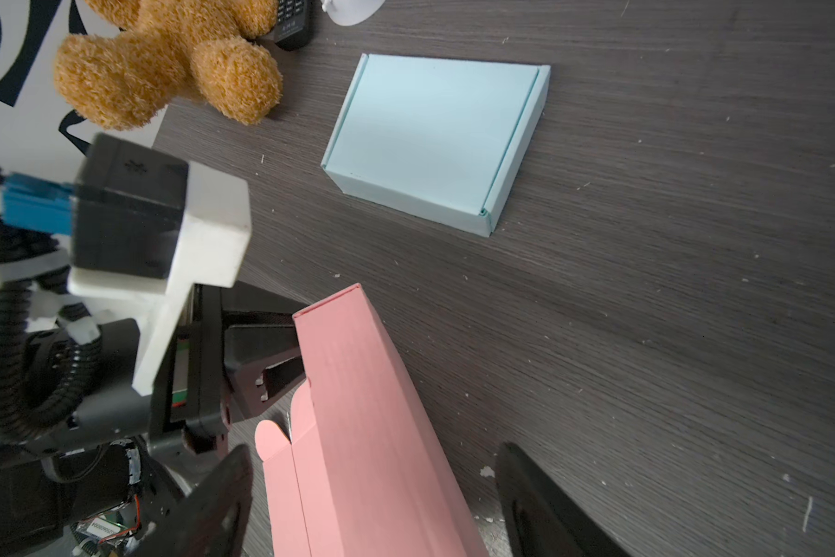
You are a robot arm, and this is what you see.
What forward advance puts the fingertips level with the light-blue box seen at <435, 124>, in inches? 7.7
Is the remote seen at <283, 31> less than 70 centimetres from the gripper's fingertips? yes
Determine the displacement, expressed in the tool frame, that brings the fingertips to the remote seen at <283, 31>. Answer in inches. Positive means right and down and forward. (-4.0, -6.5, 14.8)
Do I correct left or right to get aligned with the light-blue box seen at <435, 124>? right
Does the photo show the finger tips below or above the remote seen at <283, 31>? below
